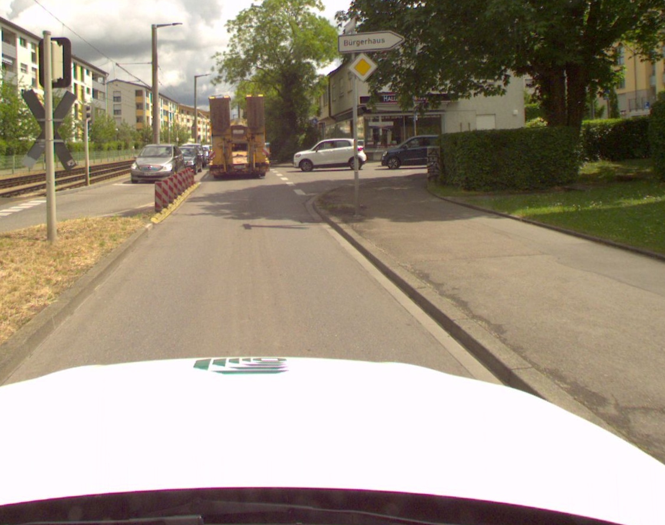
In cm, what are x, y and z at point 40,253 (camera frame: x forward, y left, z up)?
(696, 375, 6)

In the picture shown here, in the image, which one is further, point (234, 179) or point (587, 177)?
point (234, 179)

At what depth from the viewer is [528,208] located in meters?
10.7

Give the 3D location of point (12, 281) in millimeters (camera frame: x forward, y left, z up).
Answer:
(5567, 3292, -238)

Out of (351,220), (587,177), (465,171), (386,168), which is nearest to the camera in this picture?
(351,220)

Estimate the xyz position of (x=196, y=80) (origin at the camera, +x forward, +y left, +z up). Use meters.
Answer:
(63.05, 15.99, 20.75)

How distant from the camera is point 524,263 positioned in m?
6.82

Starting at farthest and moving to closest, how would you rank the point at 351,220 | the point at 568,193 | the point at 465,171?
the point at 465,171 > the point at 568,193 > the point at 351,220

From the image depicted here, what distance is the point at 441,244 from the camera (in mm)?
8080

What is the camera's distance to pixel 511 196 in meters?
12.6

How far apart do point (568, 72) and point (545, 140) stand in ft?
13.4

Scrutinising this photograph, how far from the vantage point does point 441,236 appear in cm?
868

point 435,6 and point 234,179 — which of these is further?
point 234,179

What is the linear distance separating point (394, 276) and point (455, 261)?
857 mm

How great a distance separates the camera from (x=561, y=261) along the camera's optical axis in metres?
6.96

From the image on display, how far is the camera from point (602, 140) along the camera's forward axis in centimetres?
2122

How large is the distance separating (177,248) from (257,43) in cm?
3100

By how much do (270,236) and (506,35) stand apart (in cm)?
799

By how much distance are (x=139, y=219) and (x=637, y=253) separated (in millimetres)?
7492

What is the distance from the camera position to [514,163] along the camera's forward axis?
14.1m

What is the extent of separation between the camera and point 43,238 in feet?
26.6

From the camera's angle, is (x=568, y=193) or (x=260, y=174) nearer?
(x=568, y=193)

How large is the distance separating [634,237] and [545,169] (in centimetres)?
684
